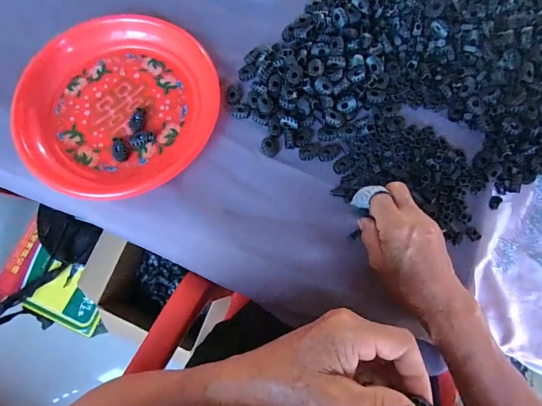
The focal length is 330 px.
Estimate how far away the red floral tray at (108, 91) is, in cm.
37.9
